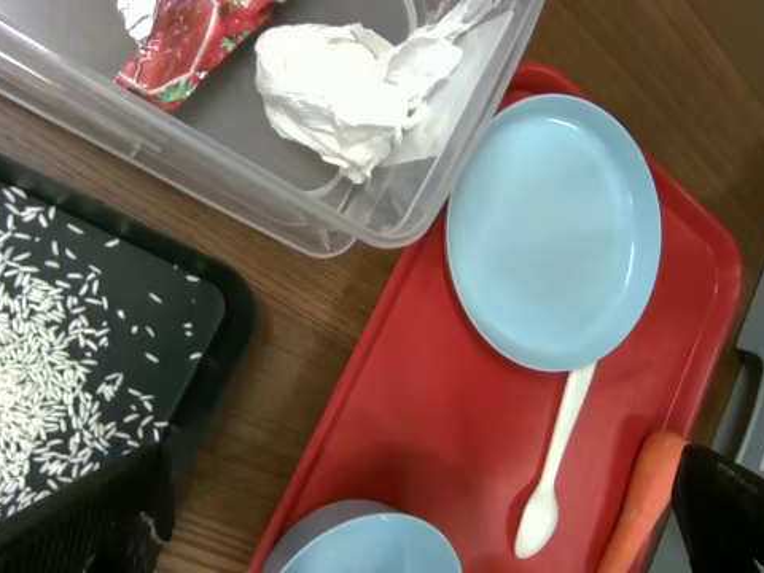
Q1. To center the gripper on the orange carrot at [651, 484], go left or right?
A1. right

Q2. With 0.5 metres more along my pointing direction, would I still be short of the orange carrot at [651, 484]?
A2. No

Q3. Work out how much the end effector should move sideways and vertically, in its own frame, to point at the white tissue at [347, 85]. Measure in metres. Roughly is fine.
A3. 0.04 left; 0.05 up

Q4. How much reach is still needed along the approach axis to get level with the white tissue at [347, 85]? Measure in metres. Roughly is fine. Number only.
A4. 0.19

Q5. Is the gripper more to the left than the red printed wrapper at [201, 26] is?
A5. No

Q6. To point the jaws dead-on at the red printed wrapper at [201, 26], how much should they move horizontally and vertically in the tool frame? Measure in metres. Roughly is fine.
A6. 0.11 left; 0.08 up

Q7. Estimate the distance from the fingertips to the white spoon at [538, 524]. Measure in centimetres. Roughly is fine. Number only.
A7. 31

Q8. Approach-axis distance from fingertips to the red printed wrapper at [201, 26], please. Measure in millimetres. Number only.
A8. 205

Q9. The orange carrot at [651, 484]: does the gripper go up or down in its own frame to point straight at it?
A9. down

